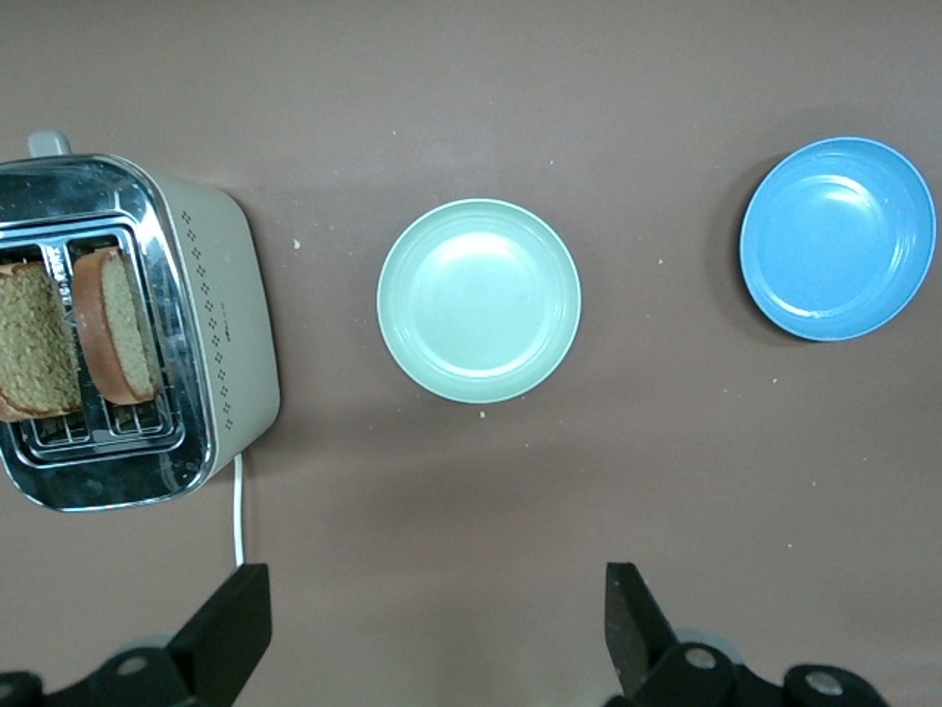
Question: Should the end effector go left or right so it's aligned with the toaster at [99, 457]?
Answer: Easy: left.

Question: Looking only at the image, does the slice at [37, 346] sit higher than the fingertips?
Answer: Yes.

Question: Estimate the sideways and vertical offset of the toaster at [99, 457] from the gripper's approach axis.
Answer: Move the gripper 10.2 inches to the left and 1.1 inches down.

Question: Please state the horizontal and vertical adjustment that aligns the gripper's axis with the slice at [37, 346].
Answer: The in-plane displacement from the gripper axis to the slice at [37, 346] amounts to 11.5 inches to the left and 2.0 inches up.

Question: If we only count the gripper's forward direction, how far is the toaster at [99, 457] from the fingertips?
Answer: Approx. 9.4 inches.

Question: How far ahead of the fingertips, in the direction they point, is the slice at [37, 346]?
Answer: Roughly 9.0 inches.

